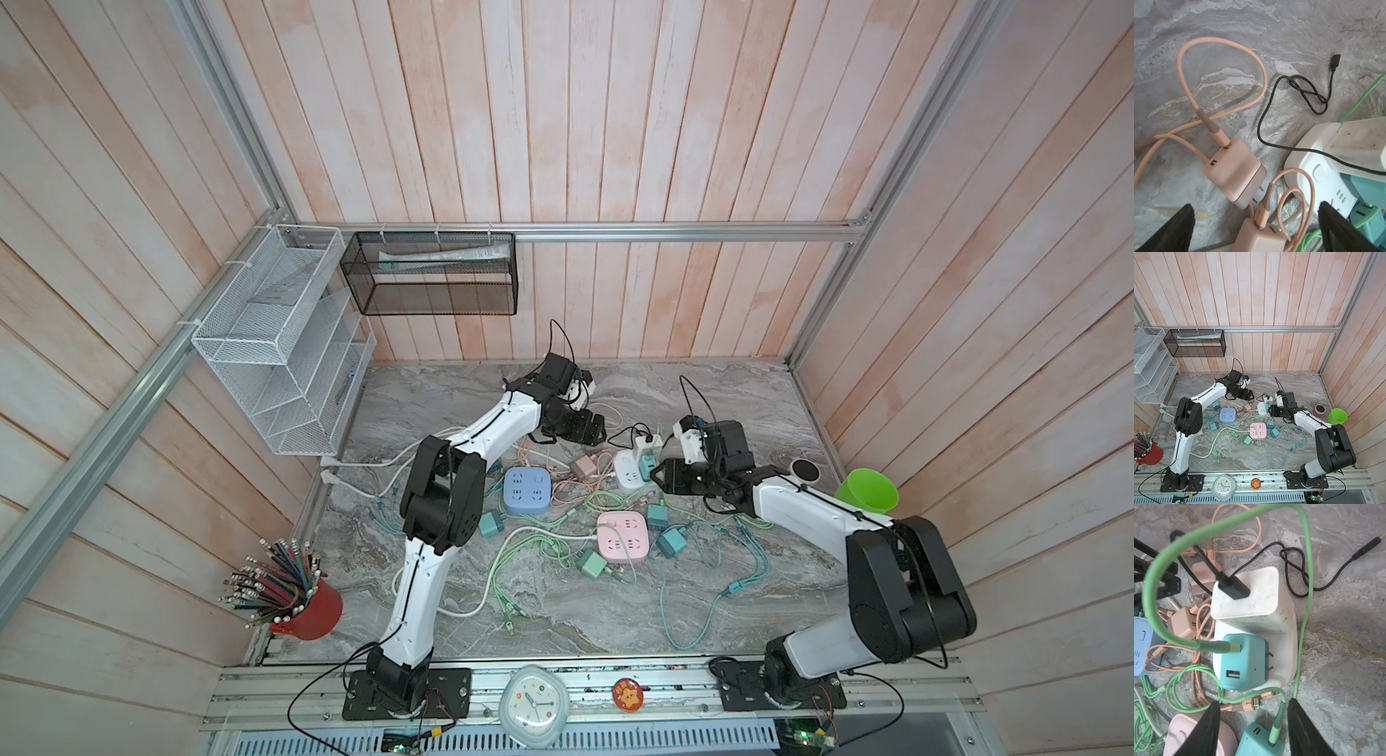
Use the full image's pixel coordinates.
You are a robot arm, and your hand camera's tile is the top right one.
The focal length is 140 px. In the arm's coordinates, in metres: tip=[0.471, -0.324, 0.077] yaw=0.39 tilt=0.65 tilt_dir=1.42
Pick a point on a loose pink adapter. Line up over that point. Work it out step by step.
Loose pink adapter: pixel (1232, 172)
Spot straight below the gripper: (1242, 194)
Error right in the picture ≈ -0.008 m
Error up in the picture ≈ 0.017 m
Picture right, in the arm's axes = (cos(yaw), sin(yaw)) = (cos(0.39), sin(0.39)) = (0.925, 0.380)
Picture up, in the arm's axes = (-sin(yaw), cos(yaw)) = (-0.380, 0.925)
Move = error right * picture right + error up * picture up = -0.008 * (0.925, 0.380) + 0.017 * (-0.380, 0.925) = (-0.014, 0.013) m
New position = tip + move = (0.471, -0.324) + (-0.014, 0.013) = (0.457, -0.311) m
Distance to move = sqrt((-0.014)^2 + 0.013^2) = 0.019 m
Lined up before moving (within 0.02 m)? 0.019 < 0.02, so yes
